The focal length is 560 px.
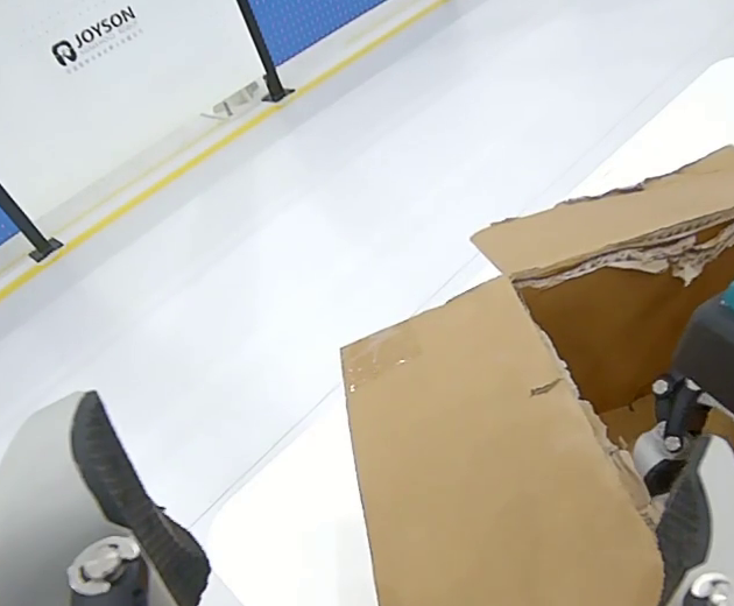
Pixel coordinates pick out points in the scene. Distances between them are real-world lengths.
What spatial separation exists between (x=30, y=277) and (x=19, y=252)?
0.206 meters

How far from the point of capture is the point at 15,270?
98.19 inches

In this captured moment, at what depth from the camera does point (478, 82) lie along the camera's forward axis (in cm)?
254.4

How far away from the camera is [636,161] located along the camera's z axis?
2.330 feet

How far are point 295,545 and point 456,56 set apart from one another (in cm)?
277.2

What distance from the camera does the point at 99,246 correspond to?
2429mm

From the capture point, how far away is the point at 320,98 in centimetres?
289.8

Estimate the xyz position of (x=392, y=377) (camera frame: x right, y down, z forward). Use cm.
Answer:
(1.4, 4.1, 30.8)

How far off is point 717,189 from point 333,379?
1174 millimetres

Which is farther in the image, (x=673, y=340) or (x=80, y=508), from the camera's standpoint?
(x=673, y=340)

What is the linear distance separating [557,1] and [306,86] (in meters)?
1.318

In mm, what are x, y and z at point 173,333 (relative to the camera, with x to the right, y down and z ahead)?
(-620, 101, 1832)

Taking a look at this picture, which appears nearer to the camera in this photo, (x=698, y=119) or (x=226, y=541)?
(x=226, y=541)

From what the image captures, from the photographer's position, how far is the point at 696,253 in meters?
0.354

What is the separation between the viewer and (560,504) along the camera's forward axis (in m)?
0.204

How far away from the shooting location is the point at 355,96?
9.190ft

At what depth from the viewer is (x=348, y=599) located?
0.378m

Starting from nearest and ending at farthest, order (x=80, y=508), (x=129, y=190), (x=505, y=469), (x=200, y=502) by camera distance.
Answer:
(x=80, y=508)
(x=505, y=469)
(x=200, y=502)
(x=129, y=190)

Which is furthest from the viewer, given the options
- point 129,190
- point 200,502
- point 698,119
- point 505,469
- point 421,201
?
point 129,190

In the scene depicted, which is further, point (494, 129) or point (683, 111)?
point (494, 129)

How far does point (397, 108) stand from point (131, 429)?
5.707 feet

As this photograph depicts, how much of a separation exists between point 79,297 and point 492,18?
7.869 ft

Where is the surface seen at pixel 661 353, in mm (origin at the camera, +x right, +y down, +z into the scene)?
(220, 36, 404)
